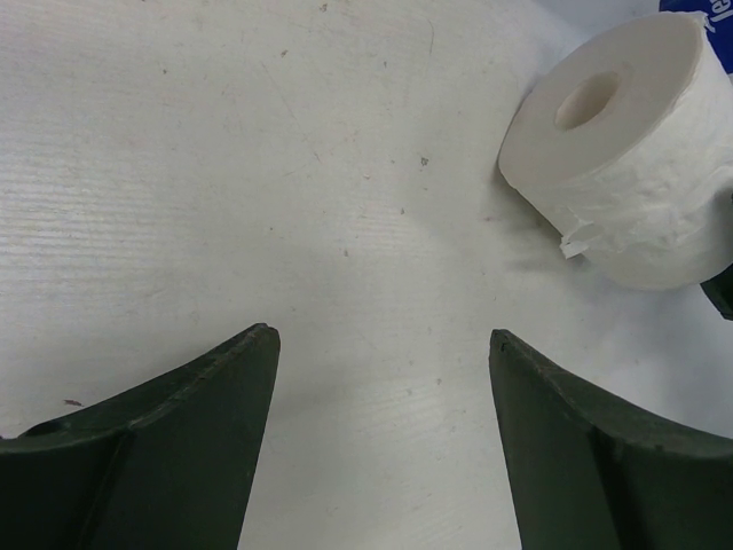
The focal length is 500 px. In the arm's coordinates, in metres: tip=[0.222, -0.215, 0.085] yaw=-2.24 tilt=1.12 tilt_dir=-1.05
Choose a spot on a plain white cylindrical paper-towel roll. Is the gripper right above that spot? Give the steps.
Plain white cylindrical paper-towel roll: at (635, 146)
Spot straight below the gripper: (280, 335)
Gap right in the image: about 0.118 m
Gap up in the image: about 0.082 m
Image right, in the arm's axes = (cos(yaw), sin(yaw)) = (cos(-2.24), sin(-2.24)) = (-0.620, -0.784)
Image up, in the arm's axes = (-sin(yaw), cos(yaw)) = (0.784, -0.620)
Move = gap right * image right + gap up * image up = 0.118 * (-0.620, -0.784) + 0.082 * (0.784, -0.620) = (-0.009, -0.143) m
New position = tip + move = (0.222, -0.215) + (-0.009, -0.143) = (0.213, -0.358) m
Length of the move = sqrt((-0.009)^2 + (-0.143)^2) = 0.143 m
Lined up (within 0.02 m)? 0.143 >= 0.02, so no
